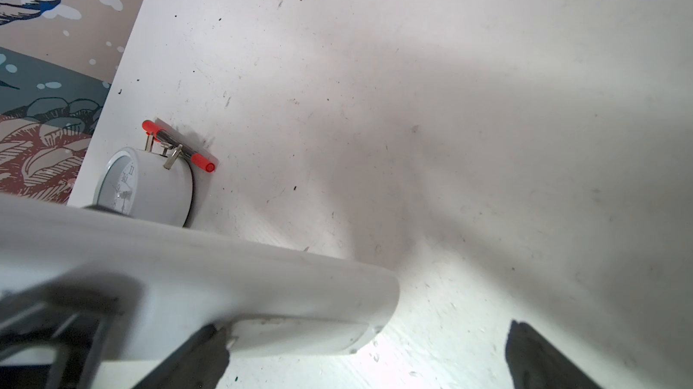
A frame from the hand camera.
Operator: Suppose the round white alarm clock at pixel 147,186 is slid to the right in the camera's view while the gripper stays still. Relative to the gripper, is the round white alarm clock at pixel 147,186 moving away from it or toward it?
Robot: Toward it
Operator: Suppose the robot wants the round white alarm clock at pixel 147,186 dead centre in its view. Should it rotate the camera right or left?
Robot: Left
